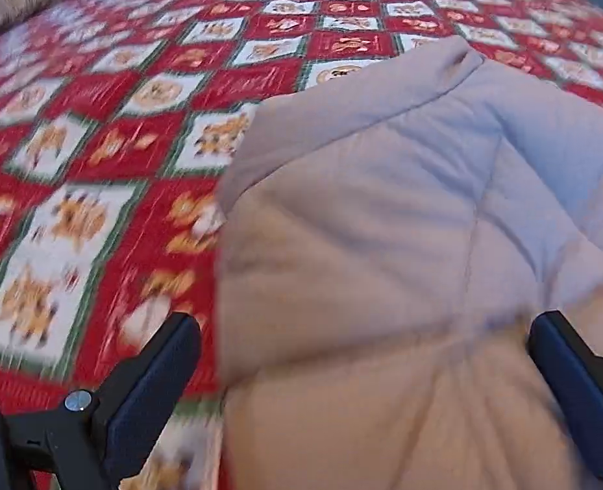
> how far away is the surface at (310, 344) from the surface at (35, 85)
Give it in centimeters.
About 49 cm.
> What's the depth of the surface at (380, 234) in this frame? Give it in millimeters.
About 120 mm.
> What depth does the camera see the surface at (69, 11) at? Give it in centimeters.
About 71 cm.
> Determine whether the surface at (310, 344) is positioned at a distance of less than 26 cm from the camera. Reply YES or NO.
YES.
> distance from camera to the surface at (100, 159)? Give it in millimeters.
About 275 mm.
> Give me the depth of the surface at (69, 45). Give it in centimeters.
About 49 cm.
